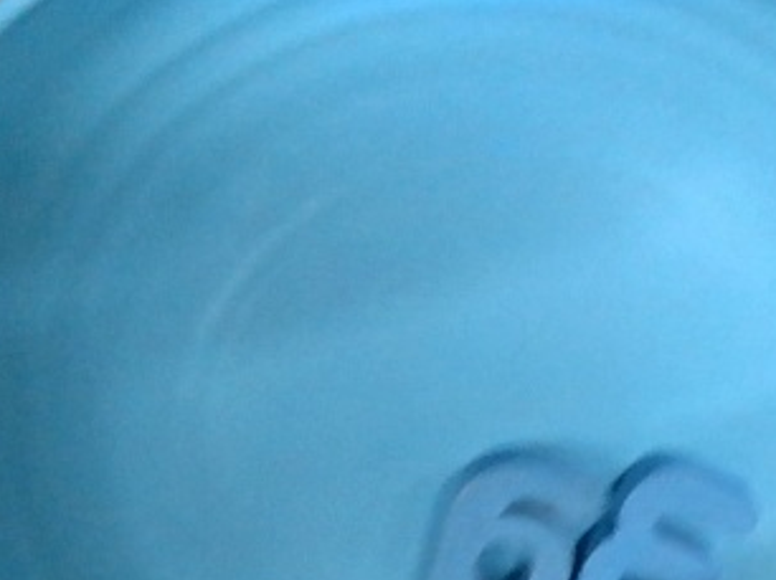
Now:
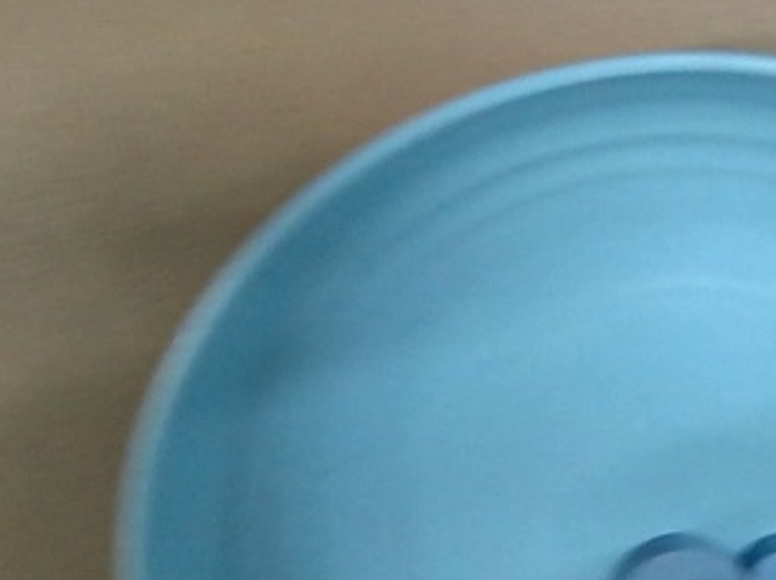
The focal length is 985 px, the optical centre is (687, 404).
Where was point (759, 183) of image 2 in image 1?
[584, 23]
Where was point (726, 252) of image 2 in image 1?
[550, 109]
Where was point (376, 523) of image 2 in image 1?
[151, 441]
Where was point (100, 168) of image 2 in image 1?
out of view
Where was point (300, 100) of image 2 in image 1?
out of view
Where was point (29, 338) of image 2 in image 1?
out of view
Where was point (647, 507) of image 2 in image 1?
[477, 419]
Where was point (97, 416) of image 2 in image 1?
out of view
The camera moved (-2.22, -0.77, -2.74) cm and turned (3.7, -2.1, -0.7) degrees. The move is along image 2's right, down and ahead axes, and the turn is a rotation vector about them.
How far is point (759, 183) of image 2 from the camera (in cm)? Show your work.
Match in image 1: (584, 23)
Lens distortion: small
Corrected for the turn = (584, 23) rotated by (-3.7, 2.1, 0.7) degrees = (626, 94)
Shift in x = 626 − 759 = -133 px
Pixels from centre = 626 − 687 = -61 px
Depth = (focal length × move right − pixels from centre × move ahead) ÷ shift = (985 × (-2.22) − (-61) × (-2.74)) ÷ (-133) = (-2186.7 − 167.14) ÷ (-133) = -2353.84 ÷ (-133) = 17.7 cm
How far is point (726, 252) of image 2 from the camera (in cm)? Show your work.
Match in image 1: (550, 109)
Lens distortion: small
Corrected for the turn = (550, 109) rotated by (-3.7, 2.1, 0.7) degrees = (592, 177)
Shift in x = 592 − 726 = -134 px
Pixels from centre = 592 − 687 = -95 px
Depth = (focal length × move right − pixels from centre × move ahead) ÷ shift = (985 × (-2.22) − (-95) × (-2.74)) ÷ (-134) = (-2186.7 − 260.3) ÷ (-134) = -2447 ÷ (-134) = 18.3 cm
